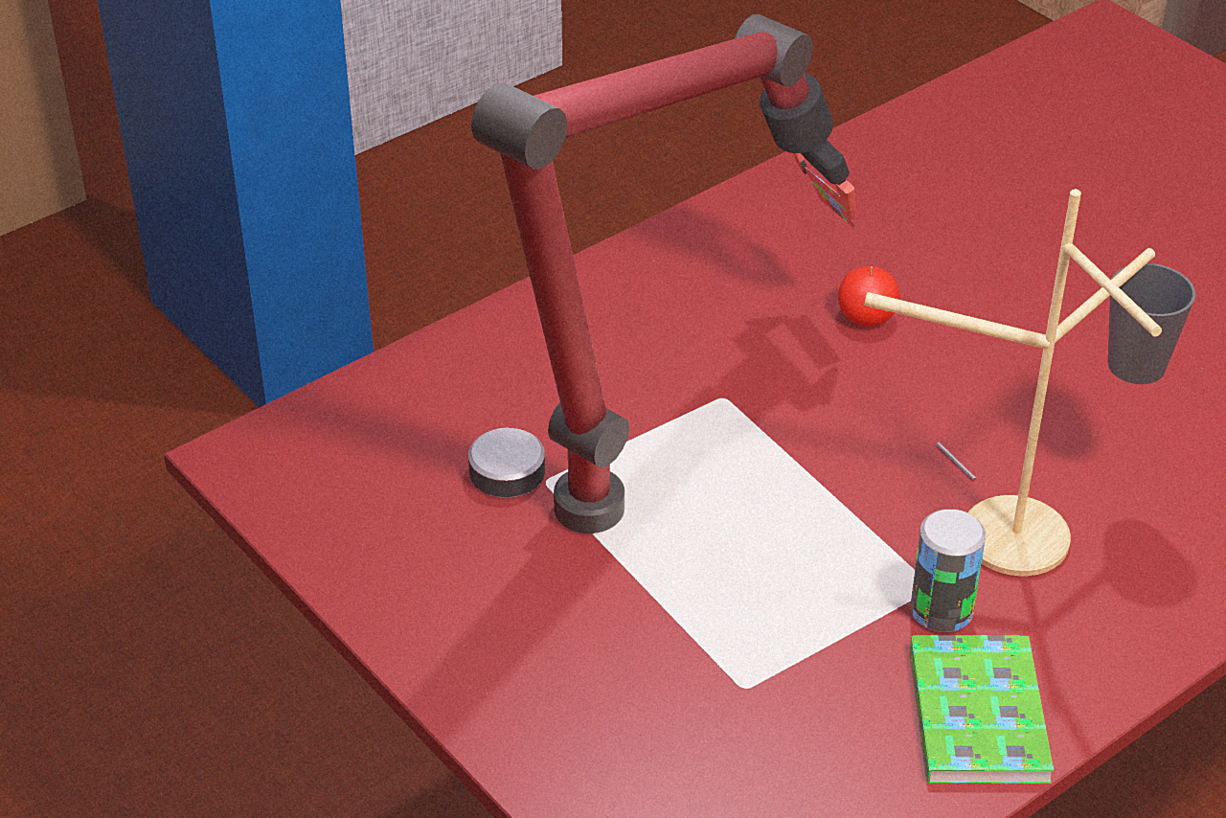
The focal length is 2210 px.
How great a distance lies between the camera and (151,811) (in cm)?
313.1

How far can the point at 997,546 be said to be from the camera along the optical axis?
2370 millimetres

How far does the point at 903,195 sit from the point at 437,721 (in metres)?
1.043

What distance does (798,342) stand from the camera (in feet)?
8.676

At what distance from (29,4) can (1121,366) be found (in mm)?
2331

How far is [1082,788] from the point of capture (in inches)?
124.51

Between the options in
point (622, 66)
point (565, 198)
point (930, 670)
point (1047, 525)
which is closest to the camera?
point (930, 670)

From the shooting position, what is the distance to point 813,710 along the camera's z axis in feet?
7.275

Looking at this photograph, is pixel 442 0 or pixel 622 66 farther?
pixel 622 66

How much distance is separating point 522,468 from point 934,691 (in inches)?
20.56

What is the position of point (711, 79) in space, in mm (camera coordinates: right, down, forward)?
(99, -334, 2230)

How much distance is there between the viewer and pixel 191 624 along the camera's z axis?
3.399 m

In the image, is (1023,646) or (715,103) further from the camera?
(715,103)

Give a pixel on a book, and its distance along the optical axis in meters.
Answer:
(980, 710), 2.191 meters

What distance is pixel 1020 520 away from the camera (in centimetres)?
237.1

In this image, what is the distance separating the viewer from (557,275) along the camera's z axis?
2125mm

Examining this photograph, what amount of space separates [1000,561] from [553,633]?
0.484 meters

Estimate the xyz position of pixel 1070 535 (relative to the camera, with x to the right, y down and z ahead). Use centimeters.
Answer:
(49.5, 13.7, 238.6)
